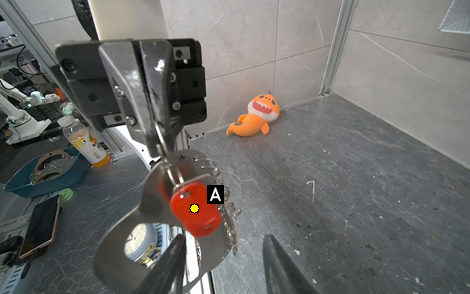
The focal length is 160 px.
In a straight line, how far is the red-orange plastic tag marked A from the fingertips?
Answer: 0.026 m
